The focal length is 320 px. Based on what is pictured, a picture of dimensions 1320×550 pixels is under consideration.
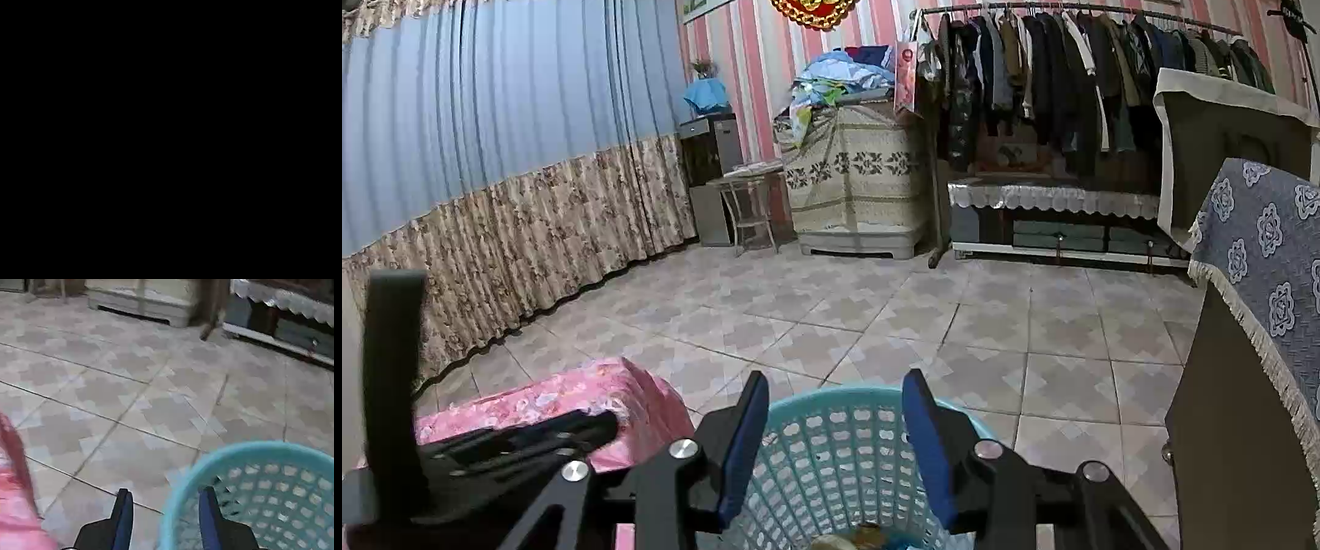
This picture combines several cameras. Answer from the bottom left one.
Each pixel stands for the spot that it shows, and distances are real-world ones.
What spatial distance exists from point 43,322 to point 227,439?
1.401 m

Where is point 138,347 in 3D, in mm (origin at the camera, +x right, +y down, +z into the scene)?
(-154, -363, 1706)

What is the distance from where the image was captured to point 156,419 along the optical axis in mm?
1201

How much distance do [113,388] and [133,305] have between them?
3.047 ft

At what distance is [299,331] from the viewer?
6.143 ft

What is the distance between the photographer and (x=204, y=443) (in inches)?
44.31

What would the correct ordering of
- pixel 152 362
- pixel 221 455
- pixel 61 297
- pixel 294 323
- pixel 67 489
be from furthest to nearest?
pixel 61 297
pixel 294 323
pixel 152 362
pixel 67 489
pixel 221 455

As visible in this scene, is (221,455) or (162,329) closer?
(221,455)

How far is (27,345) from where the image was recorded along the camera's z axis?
157.8 cm

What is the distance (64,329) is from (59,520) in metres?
1.342

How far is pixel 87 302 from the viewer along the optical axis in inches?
88.94

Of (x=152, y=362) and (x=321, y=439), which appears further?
(x=152, y=362)

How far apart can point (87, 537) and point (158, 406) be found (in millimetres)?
1184

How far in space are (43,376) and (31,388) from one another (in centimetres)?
9.9

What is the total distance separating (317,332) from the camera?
183.1cm

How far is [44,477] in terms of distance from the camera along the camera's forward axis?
2.920 feet

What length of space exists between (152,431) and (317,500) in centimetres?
82.7

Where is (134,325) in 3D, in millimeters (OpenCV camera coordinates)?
(-210, -574, 1983)

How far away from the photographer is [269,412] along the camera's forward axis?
1355mm

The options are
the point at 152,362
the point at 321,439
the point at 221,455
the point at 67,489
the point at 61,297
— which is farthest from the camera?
the point at 61,297

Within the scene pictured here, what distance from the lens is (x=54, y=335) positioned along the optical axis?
170.9 centimetres

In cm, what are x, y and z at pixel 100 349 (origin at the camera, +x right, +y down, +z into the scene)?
(-34.8, -34.3, 162.6)
